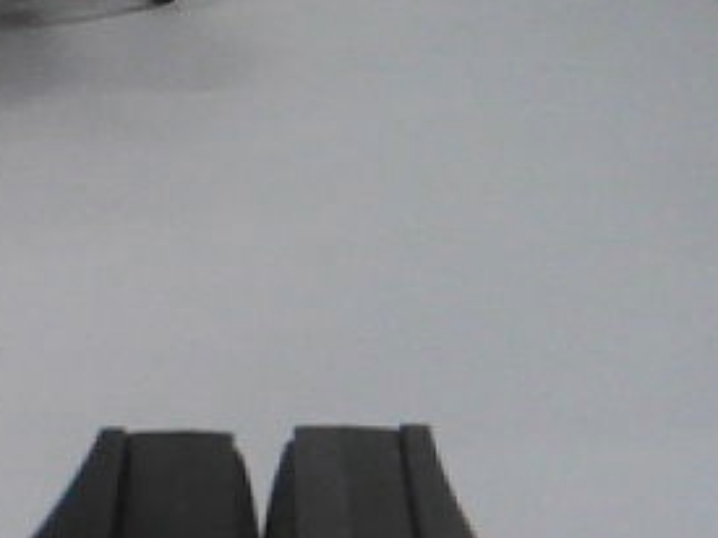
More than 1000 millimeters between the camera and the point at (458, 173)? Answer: yes
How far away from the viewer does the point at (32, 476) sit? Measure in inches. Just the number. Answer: 55.8
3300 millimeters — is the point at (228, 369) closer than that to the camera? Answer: yes
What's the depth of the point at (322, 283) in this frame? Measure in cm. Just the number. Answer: 168.3
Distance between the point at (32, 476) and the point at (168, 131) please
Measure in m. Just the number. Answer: 0.784
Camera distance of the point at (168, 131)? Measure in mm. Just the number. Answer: 2057
